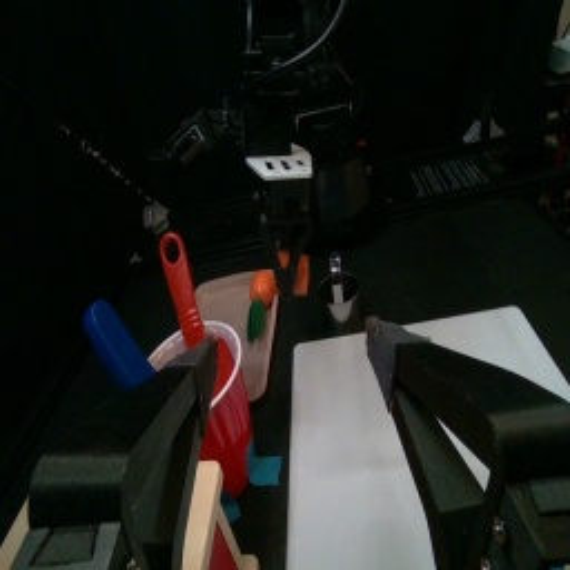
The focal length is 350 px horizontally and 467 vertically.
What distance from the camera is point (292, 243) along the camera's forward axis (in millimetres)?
366

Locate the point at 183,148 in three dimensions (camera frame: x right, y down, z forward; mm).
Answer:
(-117, -120, 398)

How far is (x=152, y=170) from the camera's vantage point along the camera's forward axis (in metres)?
0.849

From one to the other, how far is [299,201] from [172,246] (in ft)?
0.401

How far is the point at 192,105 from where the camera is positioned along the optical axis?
784 mm

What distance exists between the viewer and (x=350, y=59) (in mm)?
738

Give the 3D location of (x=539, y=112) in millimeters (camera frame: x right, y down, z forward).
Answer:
(560, -290, 762)

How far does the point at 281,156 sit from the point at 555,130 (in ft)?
2.166

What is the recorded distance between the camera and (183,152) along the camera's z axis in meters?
0.401

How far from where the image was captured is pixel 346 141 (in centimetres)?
56.9

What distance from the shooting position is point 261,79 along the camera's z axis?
12.28 inches

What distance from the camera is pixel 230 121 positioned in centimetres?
37.7

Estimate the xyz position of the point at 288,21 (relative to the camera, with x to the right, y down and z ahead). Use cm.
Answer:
(0.2, -18.8, 32.5)

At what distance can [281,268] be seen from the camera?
375 mm
